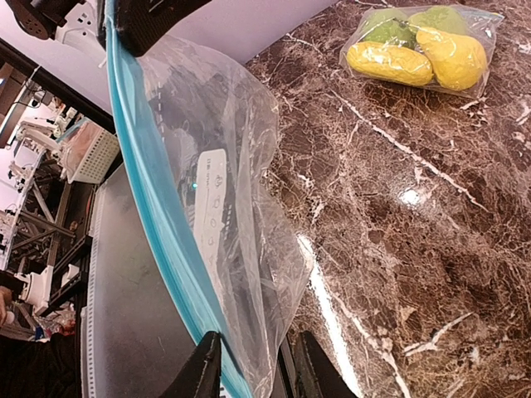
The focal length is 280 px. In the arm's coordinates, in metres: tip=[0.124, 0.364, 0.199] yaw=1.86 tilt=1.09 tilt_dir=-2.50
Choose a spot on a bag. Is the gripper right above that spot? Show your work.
Bag: pixel (437, 47)
Where the gripper would land: (371, 341)
Gap right in the image ≈ 0.157 m
Gap up in the image ≈ 0.266 m
Image right, in the arm's axes = (cos(yaw), sin(yaw)) = (cos(1.86), sin(1.86)) = (-0.285, 0.958)
Image up, in the arm's axes = (-sin(yaw), cos(yaw)) = (-0.958, -0.285)
Move = gap right × image right + gap up × image up = 0.157 × (-0.285, 0.958) + 0.266 × (-0.958, -0.285) = (-0.300, 0.075) m
New position = tip + move = (0.124, 0.364) + (-0.300, 0.075) = (-0.176, 0.439) m
Distance to move = √((-0.300)² + 0.075²) = 0.309 m
Lined up (within 0.02 m)? 0.309 ≥ 0.02, so no
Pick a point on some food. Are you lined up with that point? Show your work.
Food: pixel (402, 65)
Where the gripper would land: (371, 341)
Gap right in the image ≈ 0.111 m
Gap up in the image ≈ 0.274 m
Image right, in the arm's axes = (cos(yaw), sin(yaw)) = (cos(1.86), sin(1.86)) = (-0.285, 0.958)
Image up, in the arm's axes = (-sin(yaw), cos(yaw)) = (-0.958, -0.285)
Move = gap right × image right + gap up × image up = 0.111 × (-0.285, 0.958) + 0.274 × (-0.958, -0.285) = (-0.294, 0.028) m
New position = tip + move = (0.124, 0.364) + (-0.294, 0.028) = (-0.170, 0.392) m
Distance to move = √((-0.294)² + 0.028²) = 0.295 m
Lined up (within 0.02 m)? 0.295 ≥ 0.02, so no
